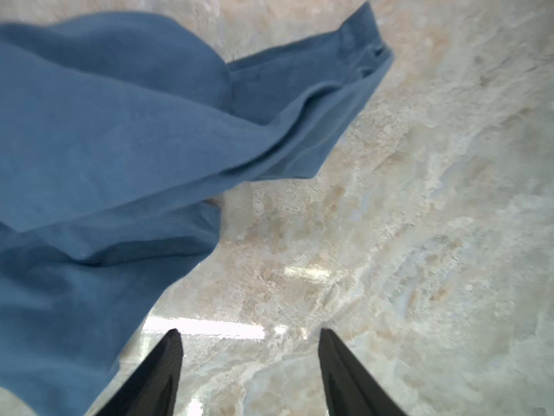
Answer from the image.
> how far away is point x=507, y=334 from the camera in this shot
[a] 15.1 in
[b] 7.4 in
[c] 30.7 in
[b]
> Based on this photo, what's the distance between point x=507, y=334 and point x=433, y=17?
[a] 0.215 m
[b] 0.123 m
[a]
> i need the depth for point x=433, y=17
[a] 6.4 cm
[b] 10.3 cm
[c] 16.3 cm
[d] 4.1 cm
[c]
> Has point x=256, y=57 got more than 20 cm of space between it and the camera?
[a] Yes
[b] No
[b]
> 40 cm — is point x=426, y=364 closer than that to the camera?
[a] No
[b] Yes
[b]
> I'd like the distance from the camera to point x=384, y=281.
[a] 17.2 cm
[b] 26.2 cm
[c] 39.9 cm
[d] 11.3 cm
[a]
